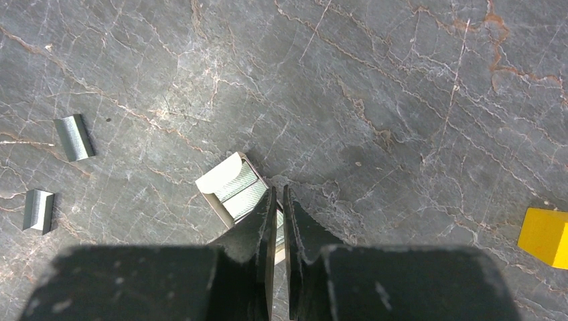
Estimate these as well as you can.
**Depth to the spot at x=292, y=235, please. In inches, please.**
about 3.5 inches

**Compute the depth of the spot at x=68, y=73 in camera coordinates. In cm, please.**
about 16.6 centimeters

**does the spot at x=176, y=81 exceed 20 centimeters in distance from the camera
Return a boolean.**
false

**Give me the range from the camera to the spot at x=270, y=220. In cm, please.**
about 10.3 centimeters

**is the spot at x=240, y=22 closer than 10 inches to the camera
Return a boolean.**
true

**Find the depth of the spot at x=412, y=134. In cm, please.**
about 16.6 centimeters

